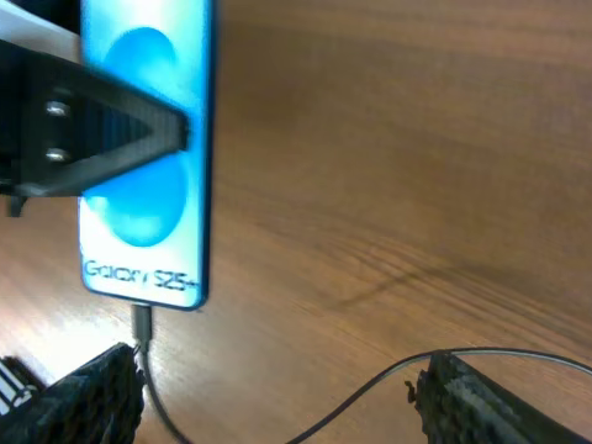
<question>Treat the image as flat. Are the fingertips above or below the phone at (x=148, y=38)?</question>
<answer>Below.</answer>
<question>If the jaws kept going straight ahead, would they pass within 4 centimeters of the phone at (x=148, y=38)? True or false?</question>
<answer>False.</answer>
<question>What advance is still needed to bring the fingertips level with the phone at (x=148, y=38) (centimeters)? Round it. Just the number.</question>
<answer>13</answer>
